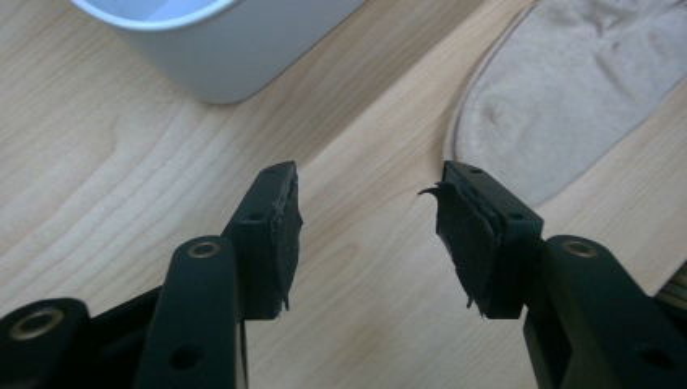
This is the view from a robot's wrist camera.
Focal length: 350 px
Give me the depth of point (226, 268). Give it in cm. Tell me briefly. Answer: 7.0 cm or so.
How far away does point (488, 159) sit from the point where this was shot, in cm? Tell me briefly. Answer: Maybe 18.9 cm.
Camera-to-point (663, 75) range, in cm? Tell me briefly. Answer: Roughly 19.9 cm from the viewpoint.
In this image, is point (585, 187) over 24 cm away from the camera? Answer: Nope.
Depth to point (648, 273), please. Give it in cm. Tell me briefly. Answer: Maybe 18.5 cm.
